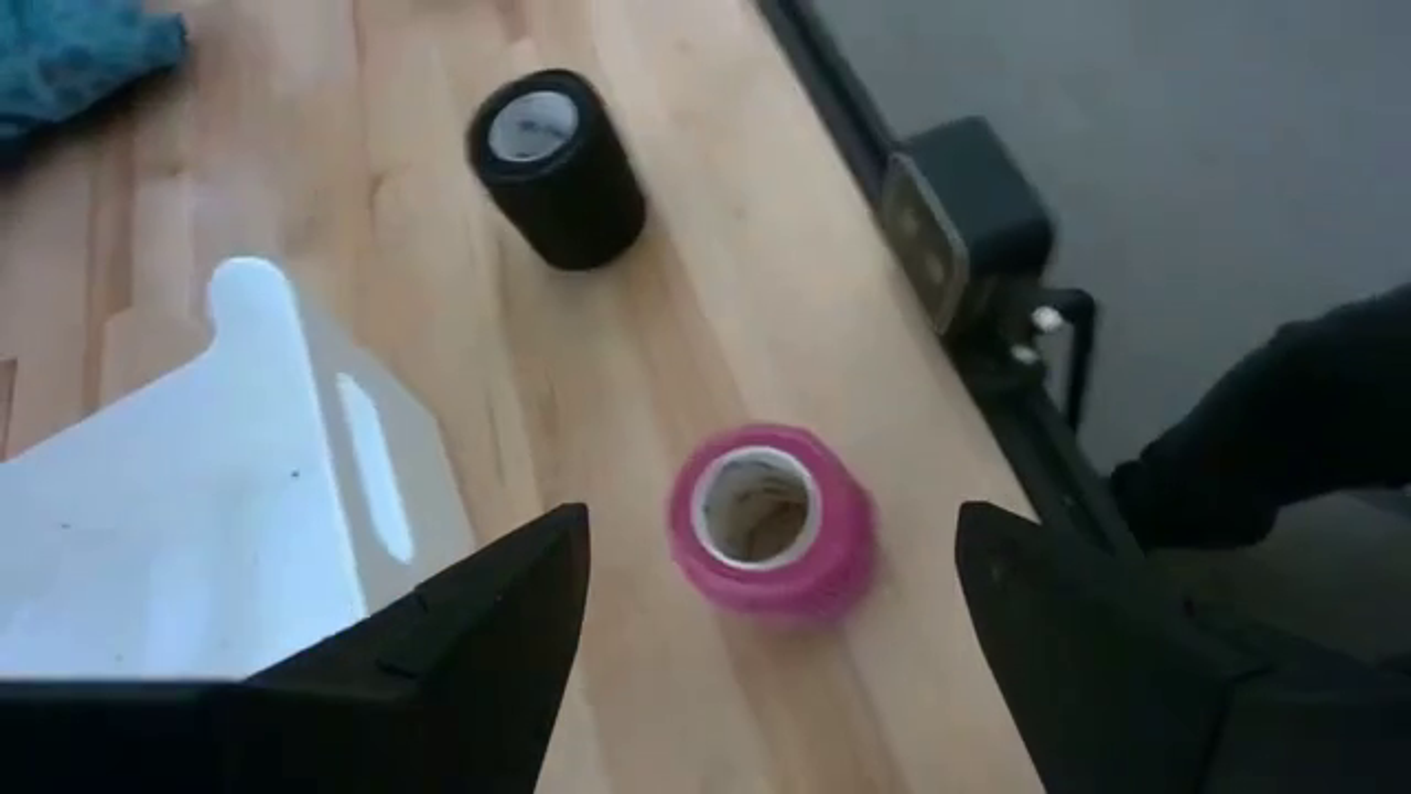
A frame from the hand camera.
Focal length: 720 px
A gripper closing on the black tape roll needs an opening of about 4.6 cm.
The overall length of the black tape roll works out to 6.7 cm.
From the viewpoint of this photo, the black tape roll is 22.4 cm away.
